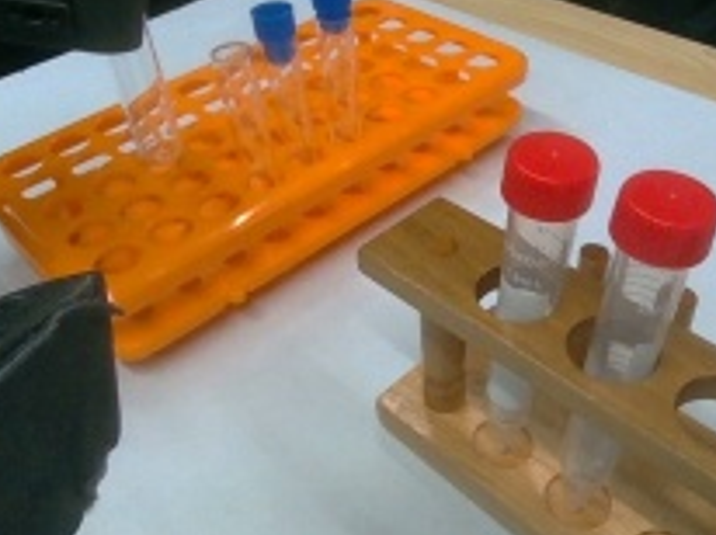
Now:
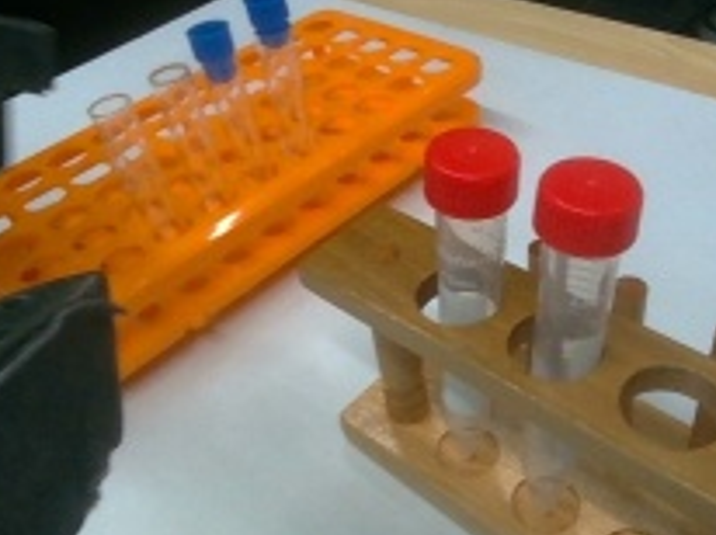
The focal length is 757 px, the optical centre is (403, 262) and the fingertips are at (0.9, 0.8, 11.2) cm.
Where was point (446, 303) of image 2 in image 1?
[506, 300]
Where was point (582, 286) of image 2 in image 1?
[643, 293]
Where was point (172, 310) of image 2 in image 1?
[213, 284]
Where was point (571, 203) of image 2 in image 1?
[652, 214]
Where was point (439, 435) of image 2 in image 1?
[475, 426]
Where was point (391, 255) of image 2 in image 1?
[450, 248]
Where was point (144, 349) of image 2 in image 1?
[184, 320]
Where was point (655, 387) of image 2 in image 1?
[706, 396]
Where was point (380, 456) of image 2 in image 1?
[414, 442]
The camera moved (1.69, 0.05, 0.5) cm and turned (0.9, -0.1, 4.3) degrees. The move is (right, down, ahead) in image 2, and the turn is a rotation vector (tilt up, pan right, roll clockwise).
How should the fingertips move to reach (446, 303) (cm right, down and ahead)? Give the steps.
Match in image 1: (506, 300)
Lens distortion: small
With the camera's turn undone = (506, 300) rotated by (-0.9, 0.1, -4.3) degrees = (510, 304)
Shift in x = 510 − 446 = 64 px
Pixels from centre = 510 − 403 = 107 px
Depth = (focal length × move right − pixels from centre × move ahead) ÷ shift = (757 × 1.69 − 107 × 0.5) ÷ 64 = (1279.33 − 53.5) ÷ 64 = 1225.83 ÷ 64 = 19.2 cm
Right of the camera = (x − centre x) × depth ÷ focal length = (446 − 403) × 19.2 ÷ 757 = 1.1 cm
Down from the camera = (y − centre y) × depth ÷ focal length = (303 − 262) × 19.2 ÷ 757 = 1.0 cm
Offset = (right, down, depth) − fingertips = (1.1, 1.0, 19.2) − (0.9, 0.8, 11.2) = (0.2, 0.2, 8.0) cm
Between the fingers? no
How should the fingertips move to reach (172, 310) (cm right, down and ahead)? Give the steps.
Match in image 1: (213, 284)
Lens distortion: small
With the camera's turn undone = (213, 284) rotated by (-0.9, 0.1, -4.3) degrees = (217, 310)
Shift in x = 217 − 172 = 45 px
Pixels from centre = 217 − 403 = -186 px
Depth = (focal length × move right − pixels from centre × move ahead) ÷ shift = (757 × 1.69 − (-186) × 0.5) ÷ 45 = (1279.33 − (-93)) ÷ 45 = 1372.33 ÷ 45 = 30.5 cm
Right of the camera = (x − centre x) × depth ÷ focal length = (172 − 403) × 30.5 ÷ 757 = -9.3 cm
Down from the camera = (y − centre y) × depth ÷ focal length = (310 − 262) × 30.5 ÷ 757 = 1.9 cm
Offset = (right, down, depth) − fingertips = (-9.3, 1.9, 30.5) − (0.9, 0.8, 11.2) = (-10.2, 1.1, 19.3) cm
Between the fingers? no
